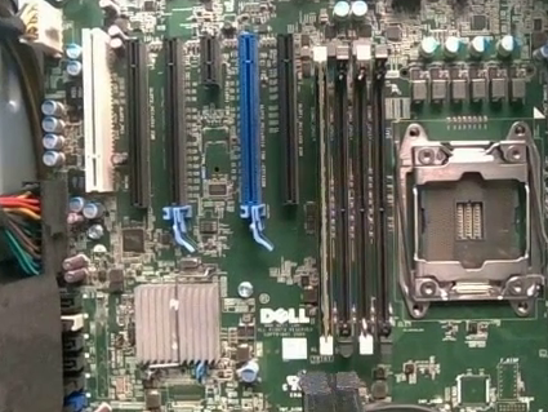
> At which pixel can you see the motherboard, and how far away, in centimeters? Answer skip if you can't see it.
column 283, row 266, 28 centimetres
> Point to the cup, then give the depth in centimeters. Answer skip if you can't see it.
skip
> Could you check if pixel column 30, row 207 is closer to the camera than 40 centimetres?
yes
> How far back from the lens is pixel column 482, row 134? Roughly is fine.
Roughly 27 centimetres.
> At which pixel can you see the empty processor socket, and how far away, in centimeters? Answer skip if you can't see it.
column 468, row 218, 27 centimetres
